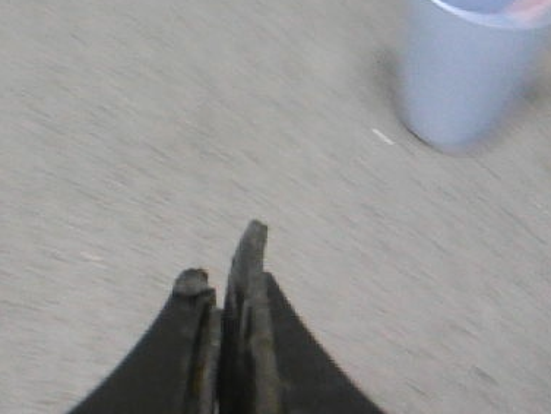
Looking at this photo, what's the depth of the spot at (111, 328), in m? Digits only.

0.357

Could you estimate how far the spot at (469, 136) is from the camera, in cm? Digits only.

42.2

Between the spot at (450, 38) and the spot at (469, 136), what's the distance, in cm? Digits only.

8.0

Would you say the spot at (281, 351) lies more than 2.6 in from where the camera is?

Yes.

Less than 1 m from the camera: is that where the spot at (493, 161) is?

Yes.

